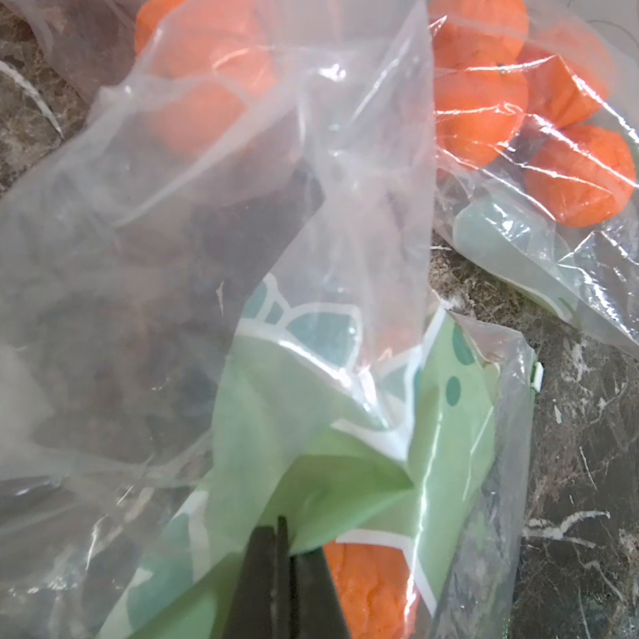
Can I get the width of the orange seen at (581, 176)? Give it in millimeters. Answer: I'd estimate 58 mm.
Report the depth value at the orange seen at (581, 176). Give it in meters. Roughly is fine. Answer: Close to 0.26 m.
